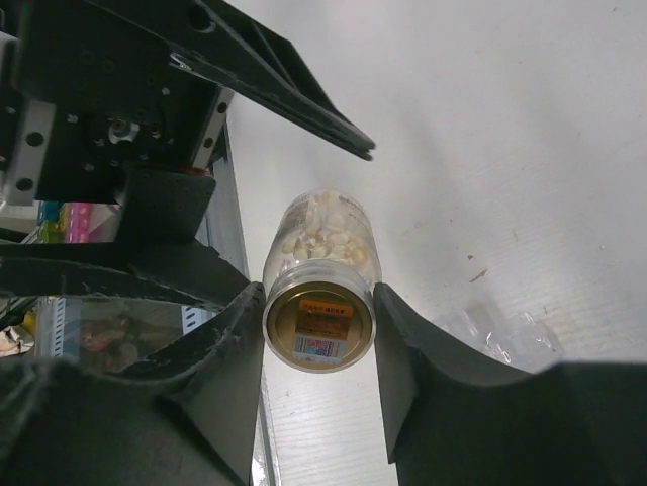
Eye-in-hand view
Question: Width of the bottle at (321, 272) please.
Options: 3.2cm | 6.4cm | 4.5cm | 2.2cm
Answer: 4.5cm

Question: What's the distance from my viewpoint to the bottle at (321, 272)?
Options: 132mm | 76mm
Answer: 132mm

